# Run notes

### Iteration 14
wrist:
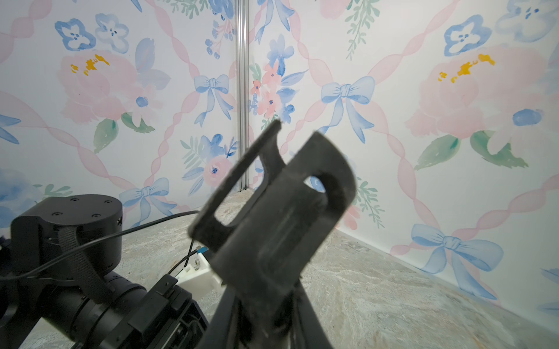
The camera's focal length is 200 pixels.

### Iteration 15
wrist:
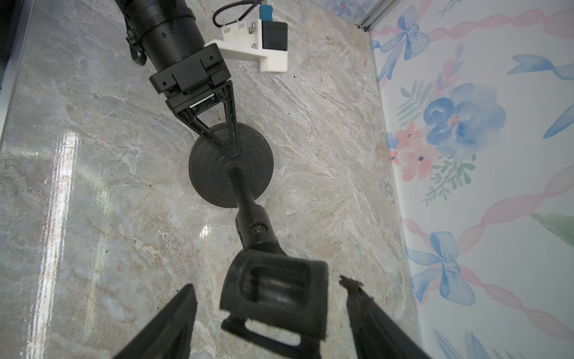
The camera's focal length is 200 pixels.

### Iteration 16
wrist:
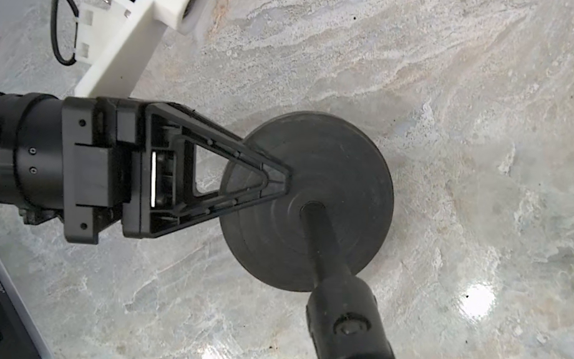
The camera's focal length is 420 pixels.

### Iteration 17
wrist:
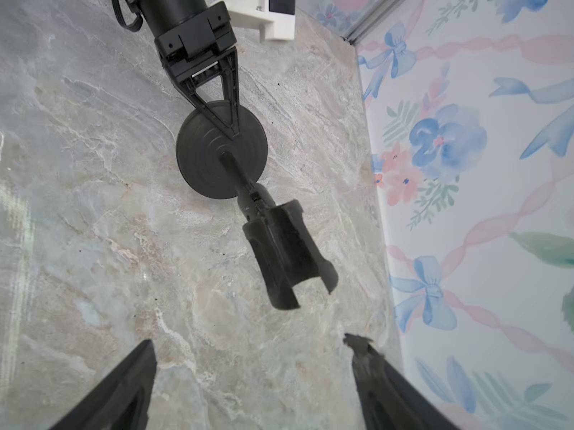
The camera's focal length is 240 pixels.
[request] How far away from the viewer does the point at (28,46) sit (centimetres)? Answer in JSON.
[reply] {"answer_cm": 24.6}
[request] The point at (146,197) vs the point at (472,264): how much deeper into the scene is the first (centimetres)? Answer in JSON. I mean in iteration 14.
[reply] {"answer_cm": 19.4}
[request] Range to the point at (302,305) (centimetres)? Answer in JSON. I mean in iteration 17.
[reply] {"answer_cm": 43.2}
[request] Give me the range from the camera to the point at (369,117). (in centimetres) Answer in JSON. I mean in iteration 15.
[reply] {"answer_cm": 54.9}
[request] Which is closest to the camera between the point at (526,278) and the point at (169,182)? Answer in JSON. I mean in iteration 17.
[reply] {"answer": "point at (169,182)"}
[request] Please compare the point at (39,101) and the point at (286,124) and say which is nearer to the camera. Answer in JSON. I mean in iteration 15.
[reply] {"answer": "point at (39,101)"}
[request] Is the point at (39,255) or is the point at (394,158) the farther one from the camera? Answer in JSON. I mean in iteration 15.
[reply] {"answer": "point at (394,158)"}
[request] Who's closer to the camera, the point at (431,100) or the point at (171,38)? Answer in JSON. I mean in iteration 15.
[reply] {"answer": "point at (171,38)"}
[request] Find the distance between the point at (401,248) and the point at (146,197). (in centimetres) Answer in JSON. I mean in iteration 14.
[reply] {"answer_cm": 74.2}
